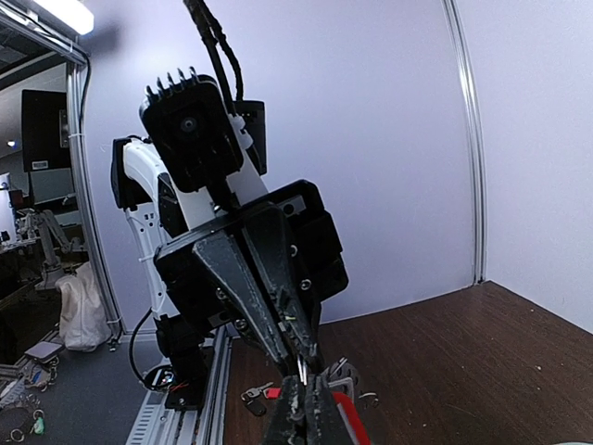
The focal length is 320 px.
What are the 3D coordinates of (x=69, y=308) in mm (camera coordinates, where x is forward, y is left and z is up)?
(607, 567, -215)

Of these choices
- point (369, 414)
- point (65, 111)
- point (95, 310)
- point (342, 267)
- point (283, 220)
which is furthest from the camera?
point (65, 111)

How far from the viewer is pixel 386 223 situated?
0.759 meters

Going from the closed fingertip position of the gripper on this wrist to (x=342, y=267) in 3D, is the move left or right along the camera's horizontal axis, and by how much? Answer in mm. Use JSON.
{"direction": "right", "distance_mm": 23}

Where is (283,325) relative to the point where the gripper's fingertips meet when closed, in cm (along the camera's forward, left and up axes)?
(1.4, 0.7, 1.8)

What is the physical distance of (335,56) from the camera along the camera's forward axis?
2.215 feet

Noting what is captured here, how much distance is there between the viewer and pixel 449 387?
0.418m

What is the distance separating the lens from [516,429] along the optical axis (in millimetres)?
291

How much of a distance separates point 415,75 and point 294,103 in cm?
32.4

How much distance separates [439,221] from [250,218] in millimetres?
738

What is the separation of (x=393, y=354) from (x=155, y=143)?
55.7 centimetres

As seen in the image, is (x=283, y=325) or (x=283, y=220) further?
(x=283, y=220)

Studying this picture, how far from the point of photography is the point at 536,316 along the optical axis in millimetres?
532

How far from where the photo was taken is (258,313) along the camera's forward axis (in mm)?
112

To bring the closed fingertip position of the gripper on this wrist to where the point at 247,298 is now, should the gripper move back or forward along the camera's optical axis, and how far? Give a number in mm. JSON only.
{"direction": "forward", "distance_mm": 26}

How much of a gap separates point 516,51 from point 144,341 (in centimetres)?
112.4

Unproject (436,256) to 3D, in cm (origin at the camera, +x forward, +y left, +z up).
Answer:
(79.4, -36.9, -9.7)

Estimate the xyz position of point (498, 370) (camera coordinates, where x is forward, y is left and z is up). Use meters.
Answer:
(0.419, -0.337, -0.255)

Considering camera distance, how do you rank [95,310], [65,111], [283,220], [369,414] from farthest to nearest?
[65,111] > [95,310] > [369,414] > [283,220]

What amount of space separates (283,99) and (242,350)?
560 mm

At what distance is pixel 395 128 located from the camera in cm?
72.3

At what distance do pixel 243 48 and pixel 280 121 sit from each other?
0.651ft

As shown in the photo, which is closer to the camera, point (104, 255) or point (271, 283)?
point (271, 283)

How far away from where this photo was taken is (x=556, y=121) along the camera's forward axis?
0.476 m

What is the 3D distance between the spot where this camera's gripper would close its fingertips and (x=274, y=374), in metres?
0.501

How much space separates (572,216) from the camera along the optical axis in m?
0.472

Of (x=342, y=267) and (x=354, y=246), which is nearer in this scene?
(x=342, y=267)
